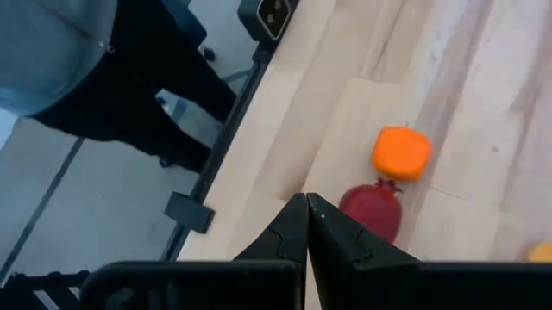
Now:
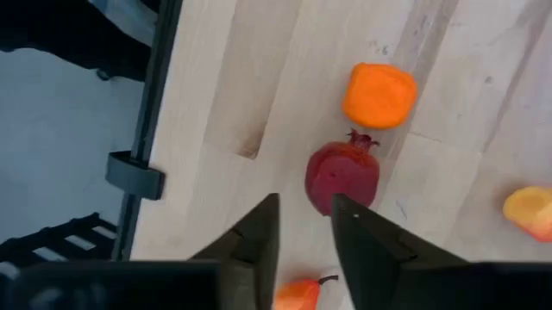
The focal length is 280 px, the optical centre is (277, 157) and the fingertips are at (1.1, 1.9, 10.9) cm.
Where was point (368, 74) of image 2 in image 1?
[393, 133]
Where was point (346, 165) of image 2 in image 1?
[371, 198]
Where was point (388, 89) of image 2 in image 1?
[409, 144]
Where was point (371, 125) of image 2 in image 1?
[395, 172]
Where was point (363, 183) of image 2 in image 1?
[386, 214]
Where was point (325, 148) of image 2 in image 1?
[355, 187]
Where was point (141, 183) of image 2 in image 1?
[193, 216]
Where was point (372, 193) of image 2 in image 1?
[395, 226]
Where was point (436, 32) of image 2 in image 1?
[447, 114]
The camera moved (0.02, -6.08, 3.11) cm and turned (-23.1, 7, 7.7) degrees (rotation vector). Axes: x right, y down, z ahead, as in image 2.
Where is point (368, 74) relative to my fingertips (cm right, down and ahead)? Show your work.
In image 1: (393, 133)
Lens distortion: small
Corrected for the turn = (393, 133) rotated by (23.1, -7, -7.7) degrees = (354, -3)
Shift in y = -3 - 74 = -77 px
Pixels from centre = -3 - 157 = -160 px
Depth = (focal length × move down - pixels from centre × move ahead) / shift = (280 × (-6.08) - (-160) × 3.11) / (-77) = (-1702.4 - (-497.6)) / (-77) = -1204.8 / (-77) = 15.6 cm
Right of the camera = (x - centre x) × depth / focal length = (368 - 277) × 15.6 / 280 = 5.1 cm
Down from the camera = (y - centre y) × depth / focal length = (74 - 157) × 15.6 / 280 = -4.6 cm
From the fingertips = (right, down, depth) - fingertips = (5.1, -4.6, 15.6) - (1.1, 1.9, 10.9) = (4.0, -6.5, 4.7) cm
Would the fingertips close on that exact spot? no
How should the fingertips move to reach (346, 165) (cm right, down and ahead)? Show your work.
In image 1: (371, 198)
Lens distortion: small
Corrected for the turn = (371, 198) rotated by (23.1, -7, -7.7) degrees = (333, 73)
Shift in y = 73 - 165 = -92 px
Pixels from centre = 73 - 157 = -84 px
Depth = (focal length × move down - pixels from centre × move ahead) / shift = (280 × (-6.08) - (-84) × 3.11) / (-92) = (-1702.4 - (-261.24)) / (-92) = -1441.16 / (-92) = 15.7 cm
Right of the camera = (x - centre x) × depth / focal length = (346 - 277) × 15.7 / 280 = 3.9 cm
Down from the camera = (y - centre y) × depth / focal length = (165 - 157) × 15.7 / 280 = 0.4 cm
From the fingertips = (right, down, depth) - fingertips = (3.9, 0.4, 15.7) - (1.1, 1.9, 10.9) = (2.8, -1.5, 4.8) cm
Would the fingertips close on that exact spot? no
